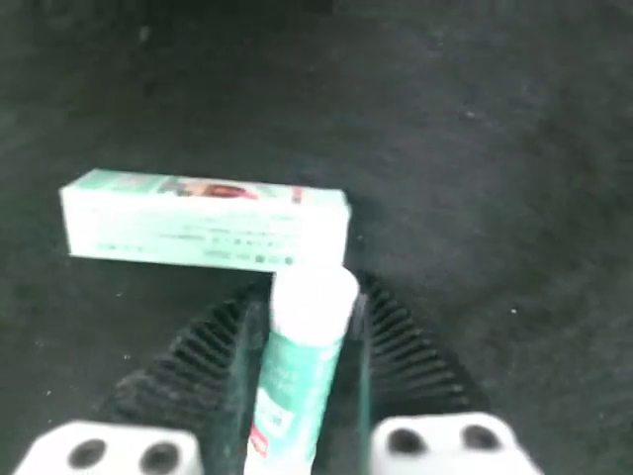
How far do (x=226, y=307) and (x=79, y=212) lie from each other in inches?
1.56

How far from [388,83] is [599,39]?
44 millimetres

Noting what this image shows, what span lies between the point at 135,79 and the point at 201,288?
0.06 meters

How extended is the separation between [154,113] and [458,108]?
69 millimetres

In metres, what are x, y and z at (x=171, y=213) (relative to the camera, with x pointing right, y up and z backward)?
(-0.031, 0.004, -0.100)

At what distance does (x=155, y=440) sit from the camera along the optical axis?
0.08 m

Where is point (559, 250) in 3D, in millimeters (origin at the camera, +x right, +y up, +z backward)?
(65, -5, -117)

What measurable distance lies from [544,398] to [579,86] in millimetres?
95

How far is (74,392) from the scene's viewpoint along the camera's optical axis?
0.14 meters

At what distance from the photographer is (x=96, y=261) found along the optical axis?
12.2 cm

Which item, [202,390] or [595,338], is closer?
[202,390]

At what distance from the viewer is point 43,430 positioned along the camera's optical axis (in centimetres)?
15.3

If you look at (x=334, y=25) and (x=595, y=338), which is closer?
(x=334, y=25)

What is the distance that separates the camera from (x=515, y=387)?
5.47 inches

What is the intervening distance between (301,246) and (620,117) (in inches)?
3.06

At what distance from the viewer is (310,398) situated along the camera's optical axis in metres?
0.13

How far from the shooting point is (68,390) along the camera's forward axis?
14.4 cm

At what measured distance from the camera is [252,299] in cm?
11.5

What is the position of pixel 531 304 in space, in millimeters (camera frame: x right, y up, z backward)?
(61, -20, -125)

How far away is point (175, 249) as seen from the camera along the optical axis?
0.10m
